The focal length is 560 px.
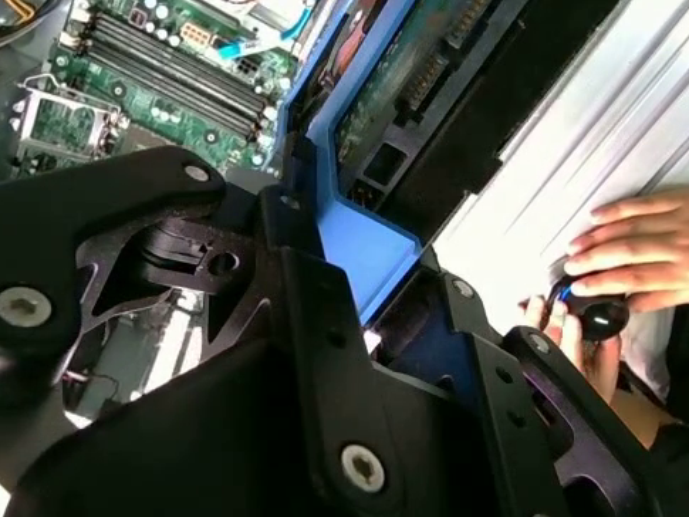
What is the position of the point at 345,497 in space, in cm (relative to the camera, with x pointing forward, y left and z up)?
(6.2, 0.0, -2.6)

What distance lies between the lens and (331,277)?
0.312 ft

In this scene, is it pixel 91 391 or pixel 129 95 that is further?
pixel 129 95

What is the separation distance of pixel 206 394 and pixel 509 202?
437 mm

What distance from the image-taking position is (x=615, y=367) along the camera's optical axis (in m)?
0.530

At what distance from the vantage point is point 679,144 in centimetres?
45.3

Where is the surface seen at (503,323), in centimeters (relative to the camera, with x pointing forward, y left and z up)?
(54.0, -14.9, -6.0)

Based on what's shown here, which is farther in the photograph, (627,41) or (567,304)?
(567,304)

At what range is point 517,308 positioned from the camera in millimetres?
531

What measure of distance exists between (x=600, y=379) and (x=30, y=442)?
54.4 cm

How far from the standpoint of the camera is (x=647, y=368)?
693 mm

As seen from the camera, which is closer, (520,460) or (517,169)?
(520,460)

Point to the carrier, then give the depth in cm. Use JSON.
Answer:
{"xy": [362, 252], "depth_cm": 13.0}

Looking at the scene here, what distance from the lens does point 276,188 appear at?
0.124 m

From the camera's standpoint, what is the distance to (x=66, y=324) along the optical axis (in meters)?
0.067

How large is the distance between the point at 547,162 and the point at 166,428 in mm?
443

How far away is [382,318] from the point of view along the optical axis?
135 mm

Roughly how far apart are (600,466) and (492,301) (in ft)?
1.425
